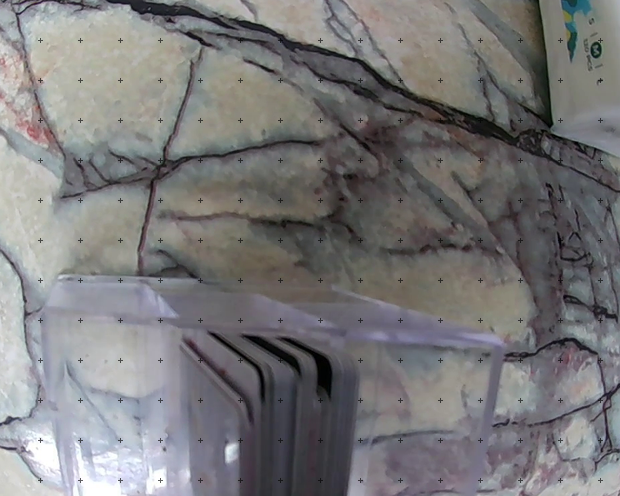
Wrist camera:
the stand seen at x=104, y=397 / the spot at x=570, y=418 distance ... 18.8cm.
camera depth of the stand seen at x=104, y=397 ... 13.4cm.
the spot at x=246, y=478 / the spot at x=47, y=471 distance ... 11.2cm.
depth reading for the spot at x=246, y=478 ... 7.4cm.
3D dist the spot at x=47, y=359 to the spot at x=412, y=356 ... 12.5cm.
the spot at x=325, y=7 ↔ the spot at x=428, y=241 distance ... 8.9cm.
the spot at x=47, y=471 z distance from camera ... 13.1cm.
